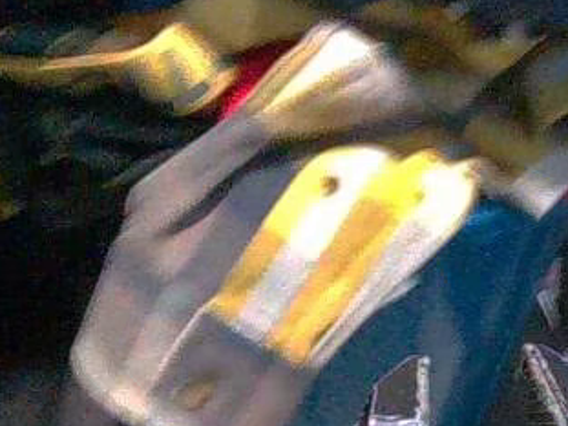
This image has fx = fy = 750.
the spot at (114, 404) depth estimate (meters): 0.320
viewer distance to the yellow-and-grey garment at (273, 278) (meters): 0.297
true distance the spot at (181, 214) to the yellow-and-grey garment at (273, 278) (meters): 0.044
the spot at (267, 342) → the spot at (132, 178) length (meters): 0.095
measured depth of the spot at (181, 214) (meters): 0.303
